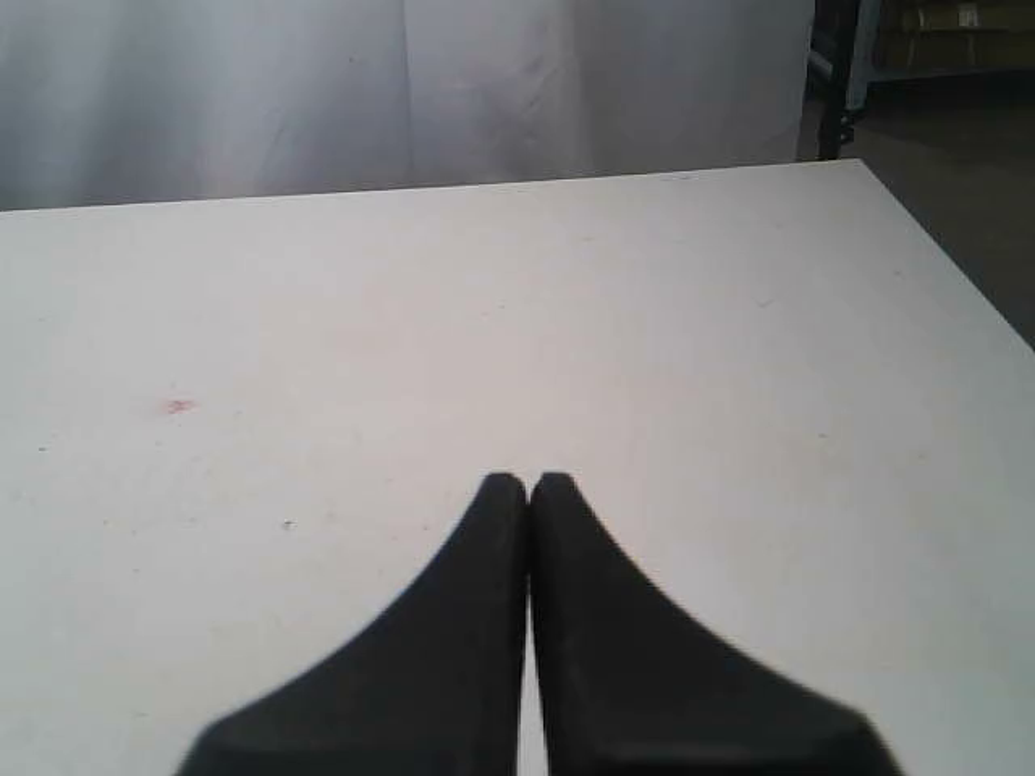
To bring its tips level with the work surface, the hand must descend 17.1 cm.
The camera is 26.8 cm above the work surface.
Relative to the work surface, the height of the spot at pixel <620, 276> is 0.0 cm.
